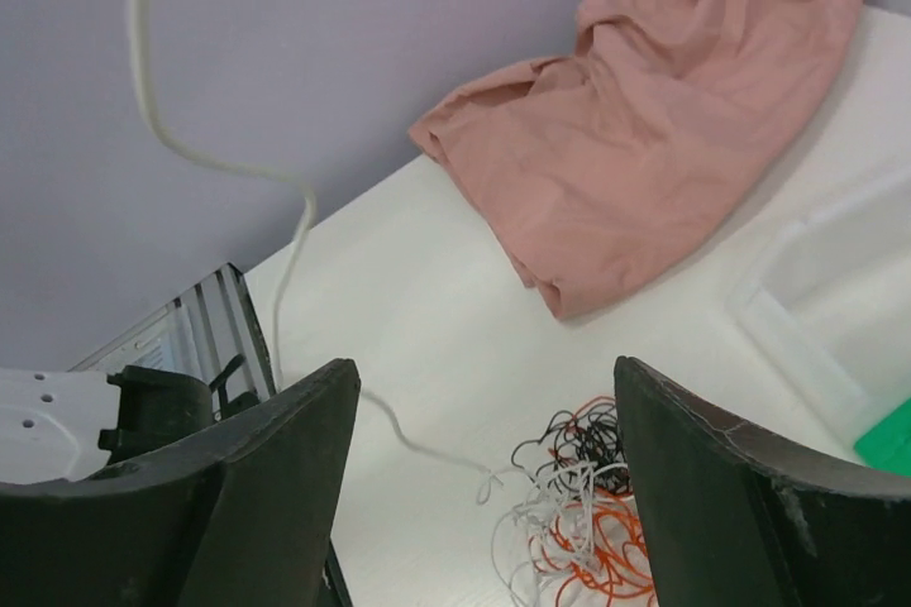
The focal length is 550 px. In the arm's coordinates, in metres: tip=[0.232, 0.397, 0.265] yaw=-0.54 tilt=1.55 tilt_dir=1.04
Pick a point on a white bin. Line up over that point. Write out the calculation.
White bin: pixel (880, 294)
Where the gripper would land: (614, 565)
Gap right in the image: about 0.208 m
Gap up in the image: about 0.161 m
Image right, in the arm's axes = (cos(yaw), sin(yaw)) = (cos(-0.54), sin(-0.54)) = (0.858, -0.514)
Image up, in the arm's axes = (-sin(yaw), cos(yaw)) = (0.514, 0.858)
Move = gap right * image right + gap up * image up = 0.208 * (0.858, -0.514) + 0.161 * (0.514, 0.858) = (0.261, 0.031) m
Target = tip + move = (0.232, 0.397) + (0.261, 0.031) = (0.493, 0.428) m
Length of the move = sqrt(0.261^2 + 0.031^2) = 0.263 m
Lined up already (within 0.02 m)? 0.263 >= 0.02, so no
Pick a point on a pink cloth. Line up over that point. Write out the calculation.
Pink cloth: pixel (604, 146)
Where the gripper would land: (614, 565)
Gap right in the image: about 0.046 m
Gap up in the image: about 0.378 m
Image right, in the arm's axes = (cos(yaw), sin(yaw)) = (cos(-0.54), sin(-0.54)) = (0.858, -0.514)
Image up, in the arm's axes = (-sin(yaw), cos(yaw)) = (0.514, 0.858)
Move = gap right * image right + gap up * image up = 0.046 * (0.858, -0.514) + 0.378 * (0.514, 0.858) = (0.234, 0.301) m
Target = tip + move = (0.232, 0.397) + (0.234, 0.301) = (0.466, 0.698) m
Length of the move = sqrt(0.234^2 + 0.301^2) = 0.381 m
Lined up already (within 0.02 m)? 0.381 >= 0.02, so no
